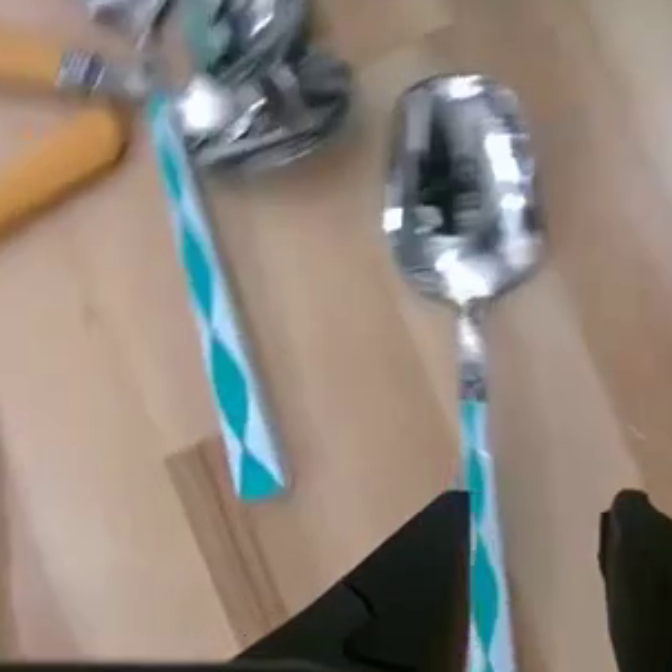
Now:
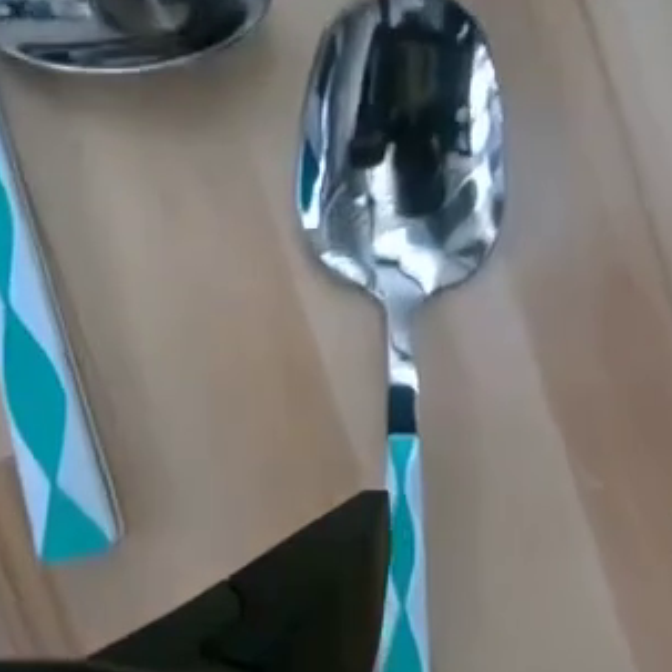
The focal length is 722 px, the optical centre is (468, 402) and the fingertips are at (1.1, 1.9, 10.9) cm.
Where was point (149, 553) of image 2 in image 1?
[310, 492]
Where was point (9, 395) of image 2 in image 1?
[216, 391]
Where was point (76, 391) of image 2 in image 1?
[254, 384]
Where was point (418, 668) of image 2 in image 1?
[494, 579]
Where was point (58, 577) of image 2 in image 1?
[252, 511]
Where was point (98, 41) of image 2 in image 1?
[260, 151]
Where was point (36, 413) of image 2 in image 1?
[232, 401]
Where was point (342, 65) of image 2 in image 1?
[404, 137]
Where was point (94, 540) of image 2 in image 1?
[272, 484]
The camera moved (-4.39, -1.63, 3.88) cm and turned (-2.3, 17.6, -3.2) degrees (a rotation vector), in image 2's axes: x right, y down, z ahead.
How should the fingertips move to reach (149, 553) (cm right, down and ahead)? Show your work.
Match in image 1: (310, 492)
Lens distortion: small
Corrected for the turn = (310, 492) rotated by (2.3, -17.6, 3.2) degrees = (49, 455)
Shift in x = 49 − 149 = -100 px
Pixels from centre = 49 − 468 = -419 px
Depth = (focal length × move right − pixels from centre × move ahead) / shift = (722 × (-4.39) − (-419) × 3.88) / (-100) = (-3169.58 − (-1625.72)) / (-100) = -1543.86 / (-100) = 15.4 cm
Right of the camera = (x − centre x) × depth / focal length = (149 − 468) × 15.4 / 722 = -6.8 cm
Down from the camera = (y − centre y) × depth / focal length = (553 − 402) × 15.4 / 722 = 3.2 cm
Offset = (right, down, depth) − fingertips = (-6.8, 3.2, 15.4) − (1.1, 1.9, 10.9) = (-7.9, 1.3, 4.5) cm
Would closing now pinch that exact spot? no
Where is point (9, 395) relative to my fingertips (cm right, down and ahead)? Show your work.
Match in image 1: (216, 391)
Lens distortion: small
Corrected for the turn = (216, 391) rotated by (2.3, -17.6, 3.2) degrees = (-72, 334)
Shift in x = -72 − 9 = -81 px
Pixels from centre = -72 − 468 = -540 px
Depth = (focal length × move right − pixels from centre × move ahead) / shift = (722 × (-4.39) − (-540) × 3.88) / (-81) = (-3169.58 − (-2095.2)) / (-81) = -1074.38 / (-81) = 13.3 cm
Right of the camera = (x − centre x) × depth / focal length = (9 − 468) × 13.3 / 722 = -8.5 cm
Down from the camera = (y − centre y) × depth / focal length = (395 − 402) × 13.3 / 722 = -0.1 cm
Offset = (right, down, depth) − fingertips = (-8.5, -0.1, 13.3) − (1.1, 1.9, 10.9) = (-9.6, -2.0, 2.4) cm
Would closing now pinch that exact spot? no
